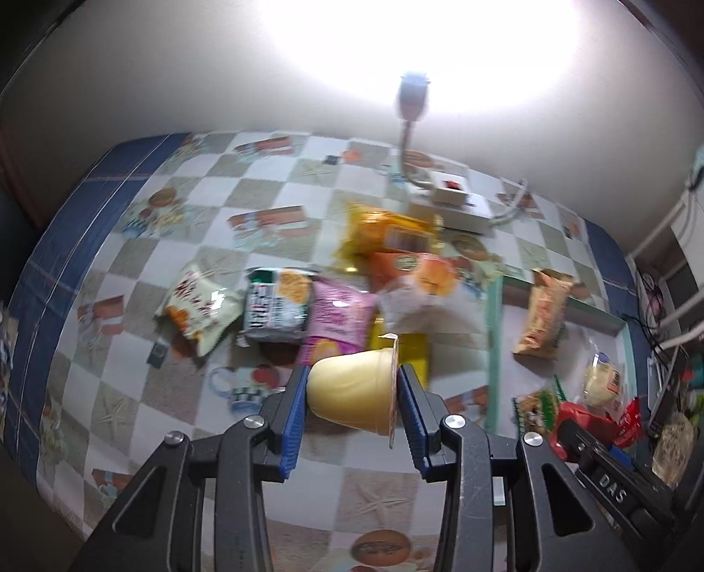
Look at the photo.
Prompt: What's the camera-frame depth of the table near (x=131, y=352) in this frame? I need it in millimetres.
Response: roughly 203 mm

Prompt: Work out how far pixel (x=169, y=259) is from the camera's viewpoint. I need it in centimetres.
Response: roughly 26 cm

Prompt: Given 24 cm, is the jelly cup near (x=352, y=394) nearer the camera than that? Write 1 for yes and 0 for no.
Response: 1

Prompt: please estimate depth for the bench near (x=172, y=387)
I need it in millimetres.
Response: roughly 197 mm

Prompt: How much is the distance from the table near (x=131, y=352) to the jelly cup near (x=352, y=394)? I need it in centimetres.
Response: roughly 25 cm

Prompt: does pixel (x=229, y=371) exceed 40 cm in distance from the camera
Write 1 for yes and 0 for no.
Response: 0

